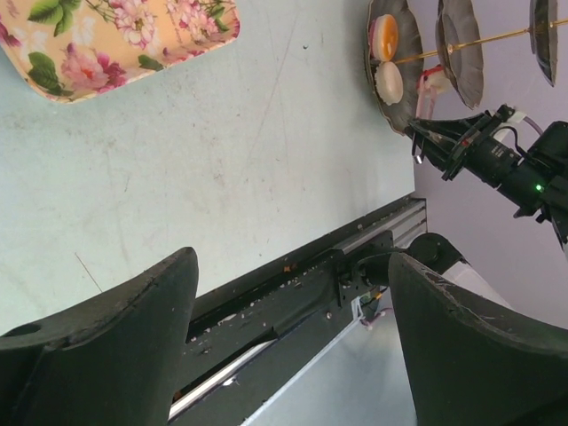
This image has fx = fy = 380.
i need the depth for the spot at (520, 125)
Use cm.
70.1 cm
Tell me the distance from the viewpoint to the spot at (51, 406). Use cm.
6.3 cm
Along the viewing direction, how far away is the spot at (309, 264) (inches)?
20.2 in
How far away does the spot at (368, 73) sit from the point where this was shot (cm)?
60.3 cm
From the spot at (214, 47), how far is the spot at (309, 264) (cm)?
29.1 cm
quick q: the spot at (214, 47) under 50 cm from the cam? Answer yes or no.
yes
